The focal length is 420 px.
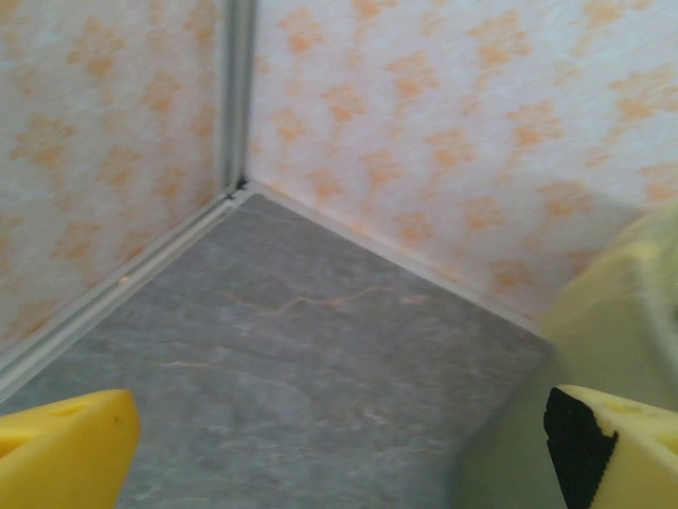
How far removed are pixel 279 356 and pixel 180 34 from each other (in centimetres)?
36.0

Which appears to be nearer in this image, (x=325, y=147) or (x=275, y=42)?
(x=275, y=42)

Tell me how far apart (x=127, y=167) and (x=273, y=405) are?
1.005ft

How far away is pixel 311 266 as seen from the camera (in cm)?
53.8

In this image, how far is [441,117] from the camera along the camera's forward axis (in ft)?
1.567

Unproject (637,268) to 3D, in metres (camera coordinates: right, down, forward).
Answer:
(0.152, 0.007, 0.207)

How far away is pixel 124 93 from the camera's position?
16.32 inches

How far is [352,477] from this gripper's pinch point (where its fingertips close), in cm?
32.3

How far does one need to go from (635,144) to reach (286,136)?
1.348 feet

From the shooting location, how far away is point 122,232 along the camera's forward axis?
1.664 ft

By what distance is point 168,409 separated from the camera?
1.246 ft

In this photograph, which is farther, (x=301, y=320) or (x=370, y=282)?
(x=370, y=282)

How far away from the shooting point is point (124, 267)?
1.702 feet

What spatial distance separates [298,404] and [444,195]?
30.9 cm

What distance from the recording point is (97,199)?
1.470 ft

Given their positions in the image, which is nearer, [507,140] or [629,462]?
[629,462]

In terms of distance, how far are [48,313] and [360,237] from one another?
39.6cm

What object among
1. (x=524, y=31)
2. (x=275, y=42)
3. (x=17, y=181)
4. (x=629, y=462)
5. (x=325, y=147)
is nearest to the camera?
(x=629, y=462)

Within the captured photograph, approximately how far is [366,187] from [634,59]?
317 millimetres

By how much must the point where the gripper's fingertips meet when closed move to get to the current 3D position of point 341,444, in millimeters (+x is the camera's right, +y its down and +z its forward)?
(6, 143, 296)

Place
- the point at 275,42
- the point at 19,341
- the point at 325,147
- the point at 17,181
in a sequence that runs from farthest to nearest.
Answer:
the point at 325,147, the point at 275,42, the point at 19,341, the point at 17,181

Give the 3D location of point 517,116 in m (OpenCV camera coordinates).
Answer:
(0.195, -0.148, 0.440)

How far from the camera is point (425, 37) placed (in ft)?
1.431

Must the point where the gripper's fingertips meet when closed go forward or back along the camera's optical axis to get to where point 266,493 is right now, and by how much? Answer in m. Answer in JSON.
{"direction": "forward", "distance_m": 0.255}

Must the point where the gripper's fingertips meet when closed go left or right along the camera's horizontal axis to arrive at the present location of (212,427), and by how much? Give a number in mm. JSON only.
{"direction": "left", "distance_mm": 112}

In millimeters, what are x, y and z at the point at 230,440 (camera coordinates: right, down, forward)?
(-93, 166, 373)

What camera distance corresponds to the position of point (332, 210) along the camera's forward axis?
62.7cm
